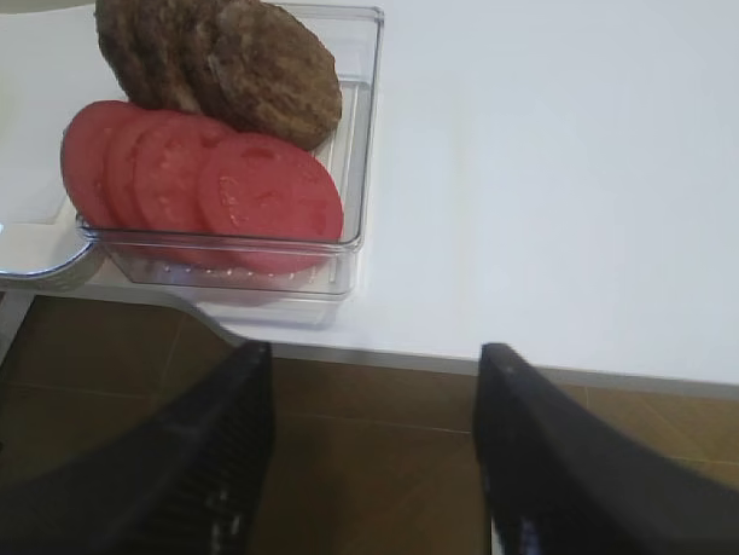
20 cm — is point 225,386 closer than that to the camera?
yes
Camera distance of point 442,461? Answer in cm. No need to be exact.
Seen from the camera, point 442,461 lies at a depth of 108 cm.
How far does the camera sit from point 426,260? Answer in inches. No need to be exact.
Along the camera's viewing axis, point 426,260 is 13 in out.
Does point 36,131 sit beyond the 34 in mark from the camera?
no
